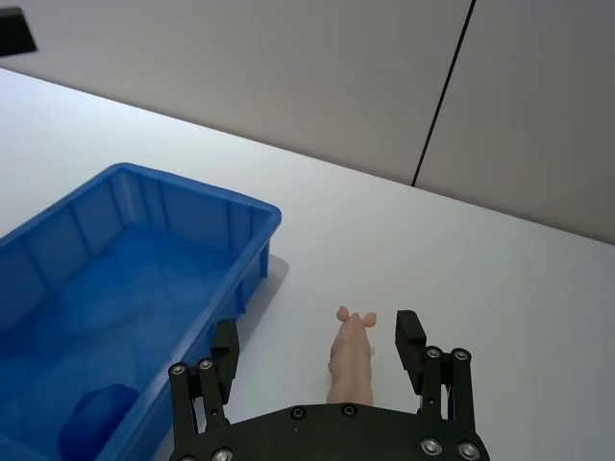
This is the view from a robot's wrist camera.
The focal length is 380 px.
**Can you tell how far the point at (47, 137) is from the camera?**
About 53.4 cm.

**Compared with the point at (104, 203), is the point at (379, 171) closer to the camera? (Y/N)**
N.

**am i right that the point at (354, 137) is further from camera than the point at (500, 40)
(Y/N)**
Y.

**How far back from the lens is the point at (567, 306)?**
38.8 cm, roughly.

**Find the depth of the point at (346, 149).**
It's 54.8 cm away.

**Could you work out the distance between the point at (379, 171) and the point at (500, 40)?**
Somewhere around 21.4 cm.

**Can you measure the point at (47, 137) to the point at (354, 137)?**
They're about 43.6 cm apart.

